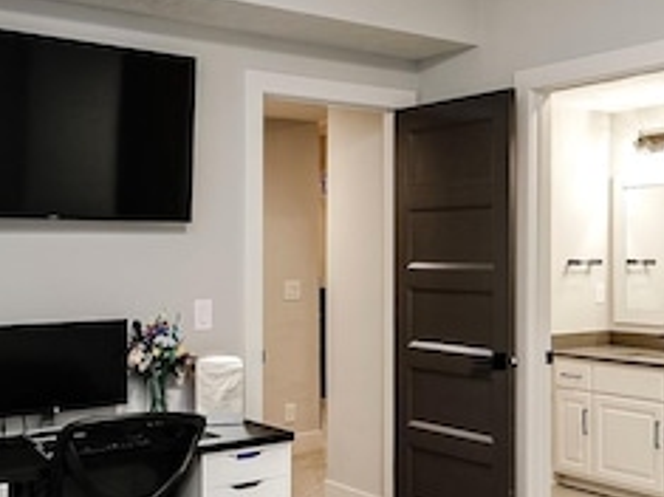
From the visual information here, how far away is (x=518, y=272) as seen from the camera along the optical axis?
13.9 ft

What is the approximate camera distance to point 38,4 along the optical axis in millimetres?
3739

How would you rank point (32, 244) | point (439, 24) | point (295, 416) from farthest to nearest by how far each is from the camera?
point (295, 416), point (439, 24), point (32, 244)

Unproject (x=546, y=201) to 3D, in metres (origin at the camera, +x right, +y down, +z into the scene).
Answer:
(0.90, -0.18, 4.27)

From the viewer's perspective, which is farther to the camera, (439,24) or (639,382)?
(639,382)

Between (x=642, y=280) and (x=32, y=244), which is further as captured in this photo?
(x=642, y=280)

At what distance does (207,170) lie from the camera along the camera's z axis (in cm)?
412

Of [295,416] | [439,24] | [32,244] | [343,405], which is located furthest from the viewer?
[295,416]

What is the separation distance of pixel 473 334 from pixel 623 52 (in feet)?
4.13

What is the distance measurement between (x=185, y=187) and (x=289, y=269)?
2.95 meters

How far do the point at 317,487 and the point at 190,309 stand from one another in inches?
88.5

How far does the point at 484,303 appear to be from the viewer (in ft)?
13.8

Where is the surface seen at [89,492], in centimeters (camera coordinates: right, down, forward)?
(-72, 73, 292)

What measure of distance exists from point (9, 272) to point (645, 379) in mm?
3464

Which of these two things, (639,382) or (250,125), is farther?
(639,382)

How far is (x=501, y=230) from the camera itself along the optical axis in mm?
4160

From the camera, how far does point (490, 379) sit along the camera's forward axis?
4174 mm

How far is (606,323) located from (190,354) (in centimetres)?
335

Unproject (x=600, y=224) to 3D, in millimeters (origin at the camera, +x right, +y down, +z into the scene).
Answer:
(1692, -137, 6378)

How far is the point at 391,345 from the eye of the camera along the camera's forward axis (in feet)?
15.6

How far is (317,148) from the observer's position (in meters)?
6.98

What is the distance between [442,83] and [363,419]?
5.62 ft

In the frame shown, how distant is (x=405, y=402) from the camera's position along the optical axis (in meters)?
4.63
